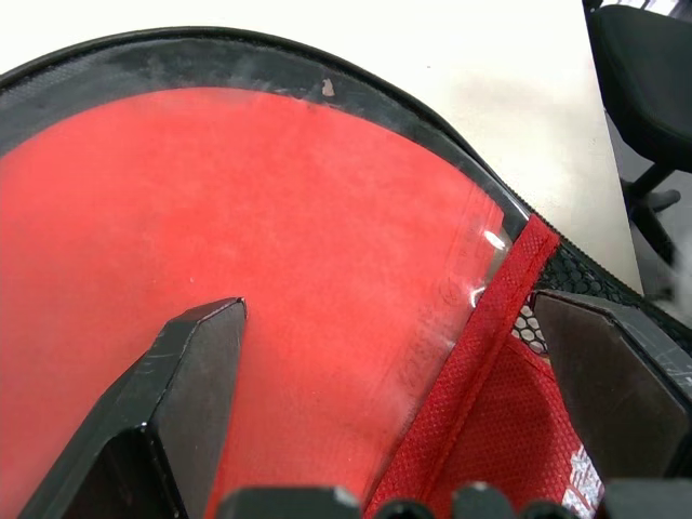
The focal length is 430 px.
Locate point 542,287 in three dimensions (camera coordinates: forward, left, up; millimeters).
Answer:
(115, -53, -7)

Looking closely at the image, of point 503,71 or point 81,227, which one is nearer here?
point 81,227

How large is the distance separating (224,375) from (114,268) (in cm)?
4.3

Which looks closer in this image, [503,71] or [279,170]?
[279,170]

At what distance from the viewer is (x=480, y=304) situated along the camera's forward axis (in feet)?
0.384

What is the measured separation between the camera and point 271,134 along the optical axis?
139 mm

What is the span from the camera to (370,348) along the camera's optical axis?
111 millimetres

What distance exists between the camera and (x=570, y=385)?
0.086 m

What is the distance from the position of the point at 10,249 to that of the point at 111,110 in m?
0.051

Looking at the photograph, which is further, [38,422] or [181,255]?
[181,255]

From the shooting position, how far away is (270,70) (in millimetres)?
147

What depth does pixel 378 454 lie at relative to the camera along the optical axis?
10.0 cm

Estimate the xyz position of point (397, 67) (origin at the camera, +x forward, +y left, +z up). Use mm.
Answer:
(208, -25, 95)

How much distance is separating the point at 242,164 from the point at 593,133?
18.5 centimetres

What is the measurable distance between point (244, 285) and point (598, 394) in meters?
0.084

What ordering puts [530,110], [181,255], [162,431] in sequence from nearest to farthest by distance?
[162,431] < [181,255] < [530,110]

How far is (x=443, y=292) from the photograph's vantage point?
122 mm

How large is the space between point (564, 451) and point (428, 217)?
0.072 metres

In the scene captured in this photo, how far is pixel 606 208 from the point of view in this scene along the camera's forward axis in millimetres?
190

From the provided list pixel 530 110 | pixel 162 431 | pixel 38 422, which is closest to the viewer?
pixel 162 431

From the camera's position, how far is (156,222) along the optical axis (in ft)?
0.377

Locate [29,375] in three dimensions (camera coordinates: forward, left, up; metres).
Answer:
(0.089, 0.067, -0.024)

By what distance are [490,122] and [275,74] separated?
0.367 feet
